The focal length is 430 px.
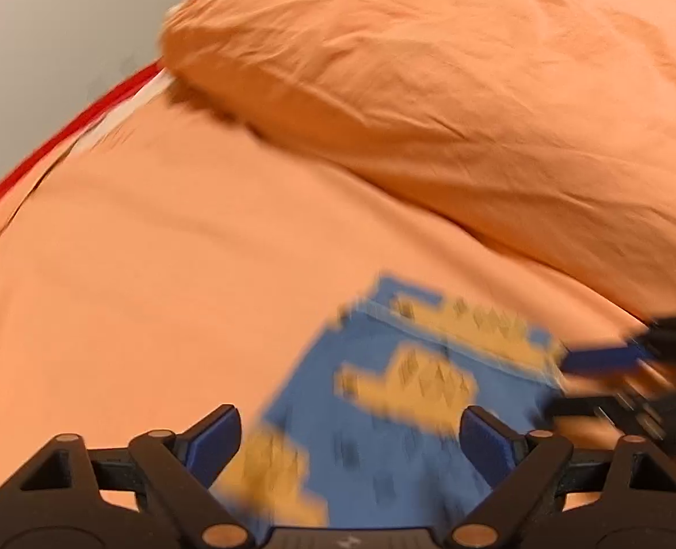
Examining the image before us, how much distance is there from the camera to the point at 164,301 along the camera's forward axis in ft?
0.972

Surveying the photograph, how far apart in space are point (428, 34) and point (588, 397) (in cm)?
27.2

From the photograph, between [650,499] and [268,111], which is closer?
[650,499]

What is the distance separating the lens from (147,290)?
30.5cm

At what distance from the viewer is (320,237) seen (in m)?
0.325

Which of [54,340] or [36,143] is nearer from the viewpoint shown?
[54,340]

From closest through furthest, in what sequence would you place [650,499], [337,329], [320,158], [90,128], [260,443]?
[650,499] → [260,443] → [337,329] → [320,158] → [90,128]

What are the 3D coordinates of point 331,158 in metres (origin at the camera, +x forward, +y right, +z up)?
(0.364, -0.006, 0.101)

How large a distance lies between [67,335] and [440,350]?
274mm

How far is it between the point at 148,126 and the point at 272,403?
0.414 m

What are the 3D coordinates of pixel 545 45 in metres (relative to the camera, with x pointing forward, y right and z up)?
(0.281, 0.164, 0.188)

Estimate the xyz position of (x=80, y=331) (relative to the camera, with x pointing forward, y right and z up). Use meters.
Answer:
(0.284, -0.197, -0.040)

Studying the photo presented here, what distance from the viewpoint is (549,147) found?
250 millimetres

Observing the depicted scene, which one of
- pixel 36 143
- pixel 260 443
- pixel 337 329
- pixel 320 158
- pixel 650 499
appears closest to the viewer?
pixel 650 499

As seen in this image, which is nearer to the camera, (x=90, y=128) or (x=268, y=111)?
(x=268, y=111)

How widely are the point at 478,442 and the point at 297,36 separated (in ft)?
1.075

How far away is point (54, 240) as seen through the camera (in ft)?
1.175

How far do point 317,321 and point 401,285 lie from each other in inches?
2.39

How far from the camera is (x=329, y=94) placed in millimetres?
317

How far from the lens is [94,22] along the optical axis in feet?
3.602

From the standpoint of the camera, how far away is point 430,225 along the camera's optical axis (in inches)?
12.42

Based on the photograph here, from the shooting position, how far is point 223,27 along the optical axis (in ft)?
1.158

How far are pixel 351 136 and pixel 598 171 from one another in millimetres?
187
